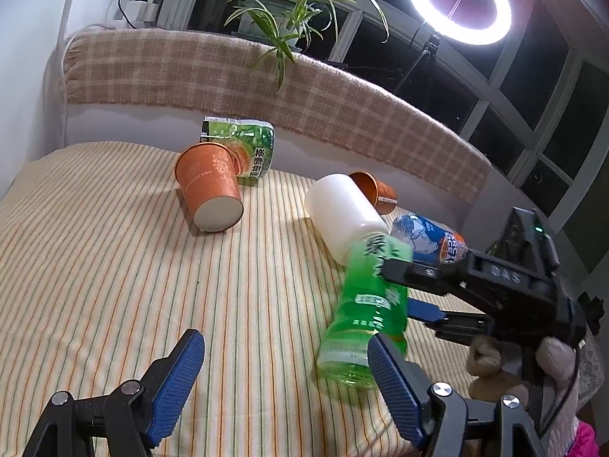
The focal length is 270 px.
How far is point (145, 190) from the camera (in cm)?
28.2
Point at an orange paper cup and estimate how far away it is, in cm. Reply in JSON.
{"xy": [209, 192], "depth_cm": 23.7}
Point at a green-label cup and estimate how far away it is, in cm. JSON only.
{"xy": [246, 142], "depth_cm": 30.7}
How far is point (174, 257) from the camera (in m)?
0.23
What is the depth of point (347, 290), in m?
0.20
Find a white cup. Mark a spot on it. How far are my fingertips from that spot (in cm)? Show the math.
Where the fingertips would meet: pixel (282, 335), depth ≈ 13.1 cm
White cup: pixel (345, 220), depth ≈ 27.3 cm
Forward = object depth - fingertip depth = 27.3 - 13.1 = 14.2 cm
Right of the fingertips ≈ 6.6 cm
Down from the fingertips ≈ -8.3 cm
Total distance = √(forward² + right² + down²) = √(14.2² + 6.6² + (-8.3)²) = 17.7 cm
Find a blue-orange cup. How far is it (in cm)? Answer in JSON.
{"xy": [429, 243], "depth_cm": 33.0}
